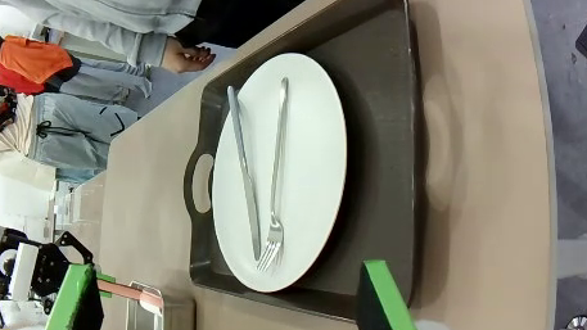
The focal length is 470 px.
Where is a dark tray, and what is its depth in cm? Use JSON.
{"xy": [360, 37], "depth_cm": 43.8}
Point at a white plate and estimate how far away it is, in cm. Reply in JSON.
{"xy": [315, 159], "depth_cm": 44.7}
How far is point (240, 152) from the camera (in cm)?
56.0
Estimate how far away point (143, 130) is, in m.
1.032
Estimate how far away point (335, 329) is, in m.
0.406
